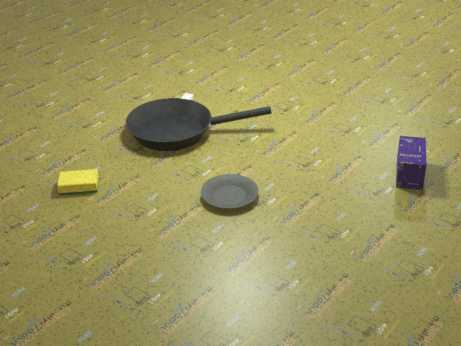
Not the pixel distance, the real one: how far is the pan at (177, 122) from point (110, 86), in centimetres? 33
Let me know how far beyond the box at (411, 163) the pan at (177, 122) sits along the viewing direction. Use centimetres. 33
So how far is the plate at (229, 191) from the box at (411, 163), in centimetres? 45
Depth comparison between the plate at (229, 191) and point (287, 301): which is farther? plate at (229, 191)
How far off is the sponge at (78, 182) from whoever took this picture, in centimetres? 179
